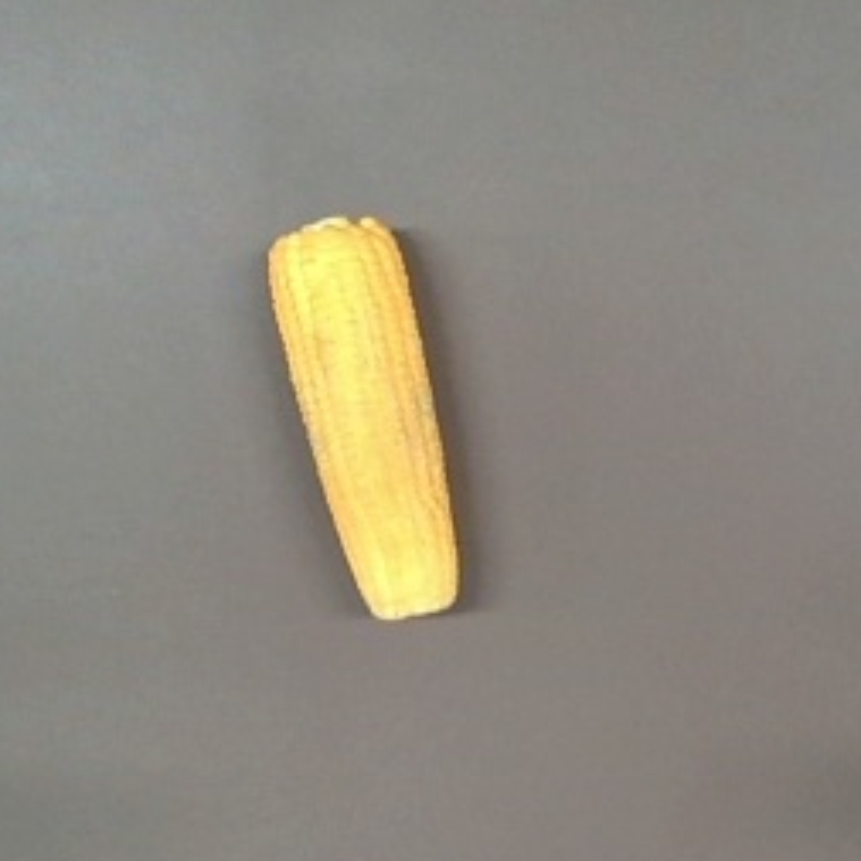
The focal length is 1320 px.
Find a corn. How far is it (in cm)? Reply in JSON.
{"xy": [338, 287], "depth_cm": 48.4}
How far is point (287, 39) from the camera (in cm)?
50.4
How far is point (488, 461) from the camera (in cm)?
54.1
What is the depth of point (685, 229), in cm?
51.7
